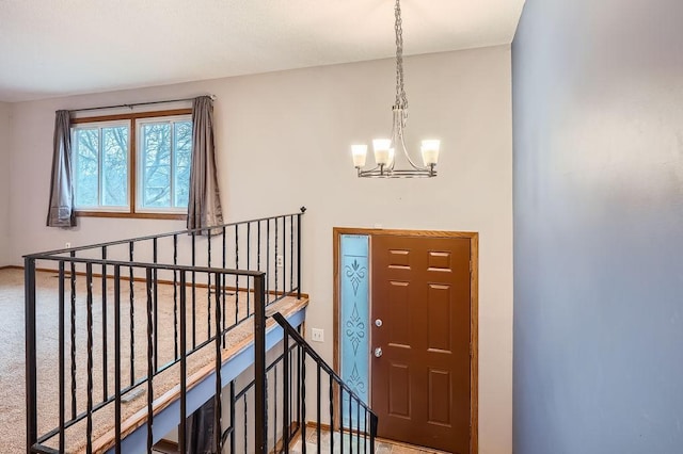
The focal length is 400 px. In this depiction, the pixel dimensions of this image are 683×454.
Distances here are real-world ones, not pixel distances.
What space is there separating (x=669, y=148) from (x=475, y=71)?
3081mm

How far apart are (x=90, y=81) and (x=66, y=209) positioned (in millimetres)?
1696

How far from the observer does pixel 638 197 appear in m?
1.06

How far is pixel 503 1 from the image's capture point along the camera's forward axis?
2826 millimetres

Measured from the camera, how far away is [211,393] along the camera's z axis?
9.50ft

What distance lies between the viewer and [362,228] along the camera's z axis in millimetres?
4059

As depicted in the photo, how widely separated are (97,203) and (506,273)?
5077 mm

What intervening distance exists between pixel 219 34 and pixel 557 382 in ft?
11.4

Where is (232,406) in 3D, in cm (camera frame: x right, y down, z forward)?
(-83, 137, 303)

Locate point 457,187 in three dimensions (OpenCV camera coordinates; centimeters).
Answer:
(110, -38, 376)

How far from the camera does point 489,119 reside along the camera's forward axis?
364cm

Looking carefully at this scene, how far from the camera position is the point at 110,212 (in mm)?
5145

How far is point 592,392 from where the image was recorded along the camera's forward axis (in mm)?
1433

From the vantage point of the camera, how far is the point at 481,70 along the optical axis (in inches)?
144

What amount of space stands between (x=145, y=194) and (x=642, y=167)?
5.13 meters

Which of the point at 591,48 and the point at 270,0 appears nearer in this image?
the point at 591,48

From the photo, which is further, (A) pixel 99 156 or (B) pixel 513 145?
(A) pixel 99 156

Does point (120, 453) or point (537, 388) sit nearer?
point (120, 453)

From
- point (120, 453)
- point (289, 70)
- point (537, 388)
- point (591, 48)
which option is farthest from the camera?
point (289, 70)

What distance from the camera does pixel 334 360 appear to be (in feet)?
13.8

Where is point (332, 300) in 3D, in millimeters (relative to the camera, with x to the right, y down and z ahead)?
(-96, 775, 4207)

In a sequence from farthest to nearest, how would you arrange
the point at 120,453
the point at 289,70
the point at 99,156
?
the point at 99,156 > the point at 289,70 > the point at 120,453

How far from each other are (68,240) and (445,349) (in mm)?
5017
